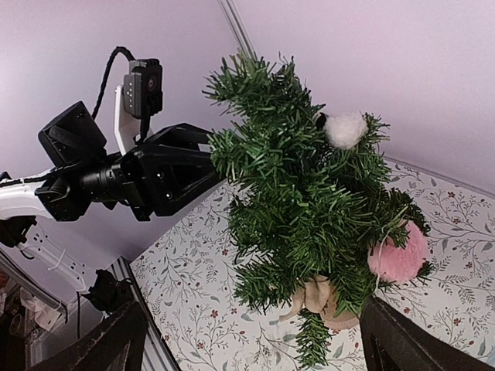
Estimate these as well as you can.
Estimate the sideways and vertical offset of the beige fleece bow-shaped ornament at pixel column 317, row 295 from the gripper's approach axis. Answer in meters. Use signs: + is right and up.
(0.079, -0.151)
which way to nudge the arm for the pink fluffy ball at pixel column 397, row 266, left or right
right
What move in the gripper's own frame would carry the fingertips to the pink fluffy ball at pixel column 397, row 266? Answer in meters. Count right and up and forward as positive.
(0.129, -0.062, 0.086)
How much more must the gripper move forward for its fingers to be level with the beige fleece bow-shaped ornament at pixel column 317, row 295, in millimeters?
138
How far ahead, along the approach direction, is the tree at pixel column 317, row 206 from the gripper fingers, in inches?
4.2
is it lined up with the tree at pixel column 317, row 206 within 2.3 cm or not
no
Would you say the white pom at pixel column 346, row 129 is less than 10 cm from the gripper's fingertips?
no
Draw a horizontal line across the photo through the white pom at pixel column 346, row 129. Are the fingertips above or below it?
below
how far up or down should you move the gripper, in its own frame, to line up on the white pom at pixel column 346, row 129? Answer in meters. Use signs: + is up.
0.040
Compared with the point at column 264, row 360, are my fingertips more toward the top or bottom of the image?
top
